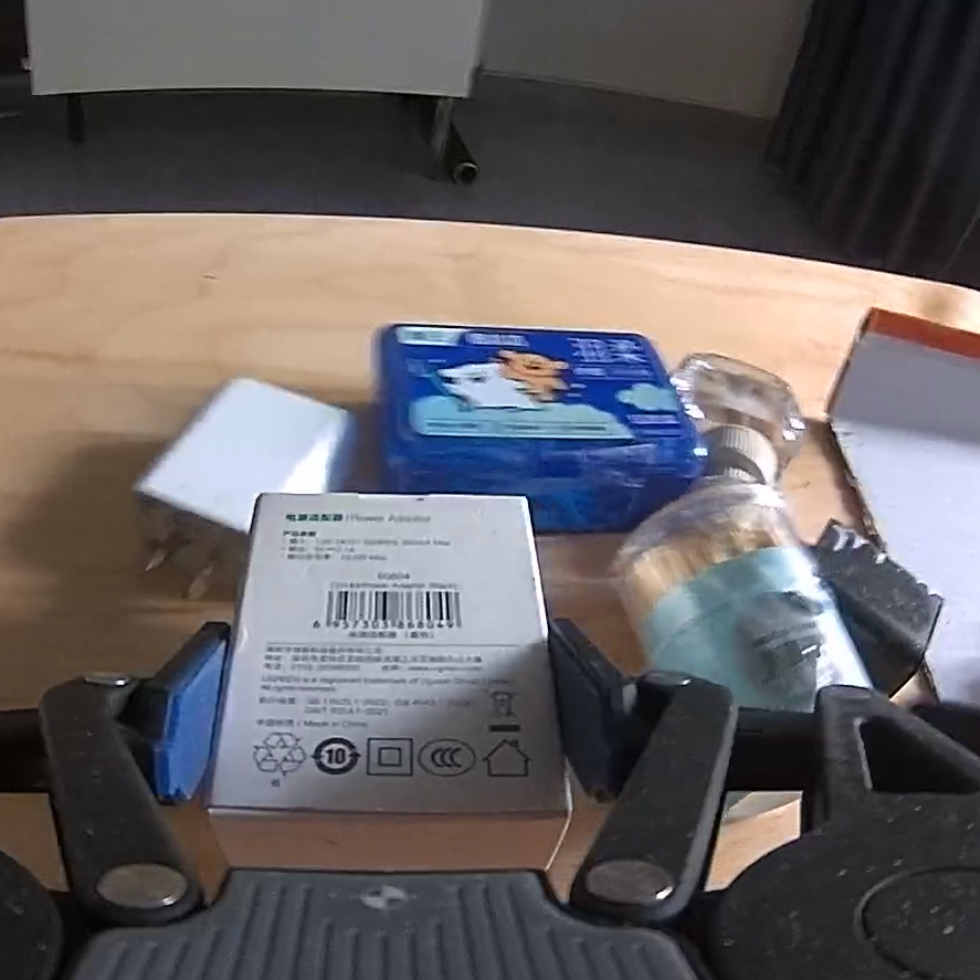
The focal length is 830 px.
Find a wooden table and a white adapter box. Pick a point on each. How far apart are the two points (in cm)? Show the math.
Wooden table: at (41, 380), depth ≈ 26.5 cm
White adapter box: at (389, 647), depth ≈ 14.1 cm
Gap in the image plane ≈ 13.3 cm
Depth gap = 26.5 - 14.1 = 12.4 cm
Distance = √(gap in the image plane² + depth gap²) = √(13.3² + 12.4²) = 18.2 cm
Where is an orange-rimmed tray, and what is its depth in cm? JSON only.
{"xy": [978, 461], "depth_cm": 27.8}
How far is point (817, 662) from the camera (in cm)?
15.5
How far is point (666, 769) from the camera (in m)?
0.079
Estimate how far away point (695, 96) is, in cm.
148.6
